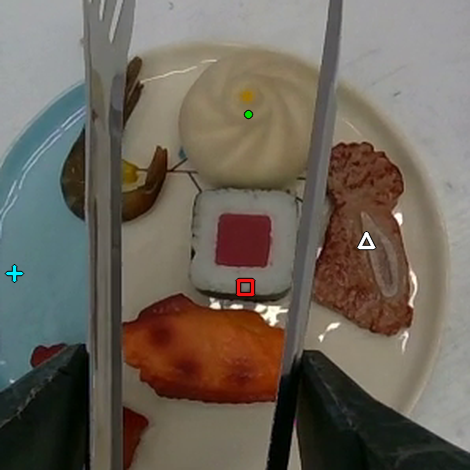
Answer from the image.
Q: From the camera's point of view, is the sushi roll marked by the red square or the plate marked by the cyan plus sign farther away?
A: the plate
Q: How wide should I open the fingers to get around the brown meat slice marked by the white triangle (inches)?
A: 1.2 in
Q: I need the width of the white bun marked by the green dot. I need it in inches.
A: 2.1 in
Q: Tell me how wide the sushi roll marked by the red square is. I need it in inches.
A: 1.6 in
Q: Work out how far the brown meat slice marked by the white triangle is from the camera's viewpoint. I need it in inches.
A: 9.9 in
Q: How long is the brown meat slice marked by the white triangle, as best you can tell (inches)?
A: 3.0 in
